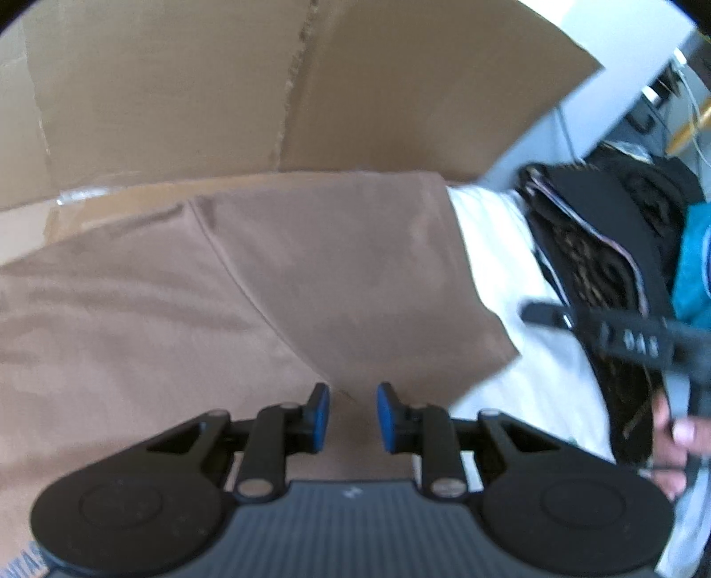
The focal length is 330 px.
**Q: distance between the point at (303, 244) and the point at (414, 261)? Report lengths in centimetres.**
8.3 cm

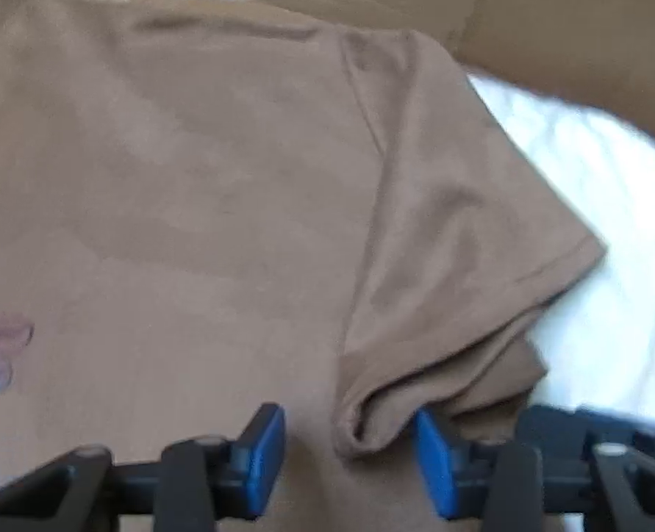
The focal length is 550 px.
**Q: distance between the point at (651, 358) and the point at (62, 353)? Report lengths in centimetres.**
25.8 cm

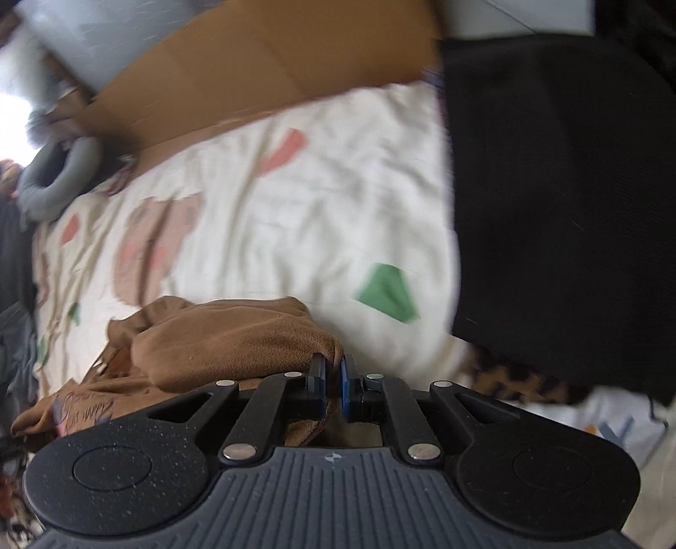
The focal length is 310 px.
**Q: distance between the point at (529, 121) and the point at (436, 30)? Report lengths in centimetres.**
22.9 cm

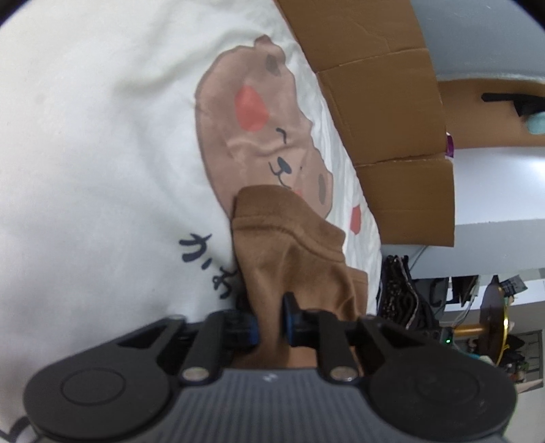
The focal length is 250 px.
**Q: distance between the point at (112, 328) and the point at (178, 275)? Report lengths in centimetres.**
4.0 cm

